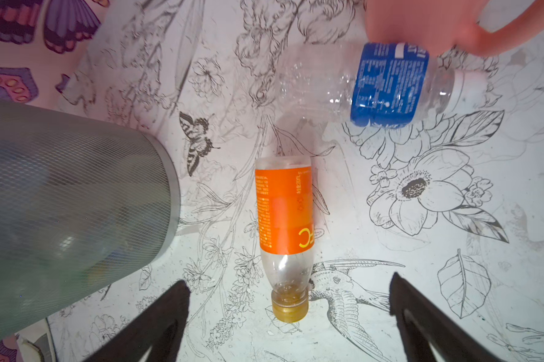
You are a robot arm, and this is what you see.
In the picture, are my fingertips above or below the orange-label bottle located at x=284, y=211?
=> Below.
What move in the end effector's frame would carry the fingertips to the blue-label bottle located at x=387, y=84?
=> Right: 0.074 m / up: 0.075 m / forward: 0.109 m.
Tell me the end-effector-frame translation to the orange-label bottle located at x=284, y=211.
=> Left: 0.006 m / down: 0.026 m / forward: 0.095 m.
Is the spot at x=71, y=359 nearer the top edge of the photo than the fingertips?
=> No.
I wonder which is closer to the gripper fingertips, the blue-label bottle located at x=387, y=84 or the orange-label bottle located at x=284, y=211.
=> The orange-label bottle.
